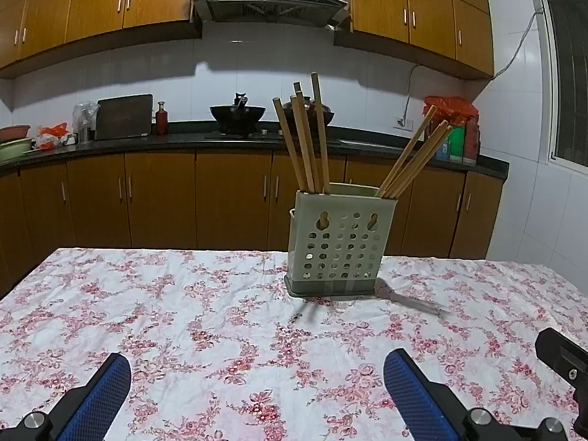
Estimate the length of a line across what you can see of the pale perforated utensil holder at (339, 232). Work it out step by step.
Actual size: about 16.0 cm
Opposite edges: (336, 296), (345, 184)
Size in the image = sqrt((345 - 336)^2 + (296 - 184)^2) = 112 px
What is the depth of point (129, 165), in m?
1.441
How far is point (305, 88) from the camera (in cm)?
180.4
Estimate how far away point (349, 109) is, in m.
1.866
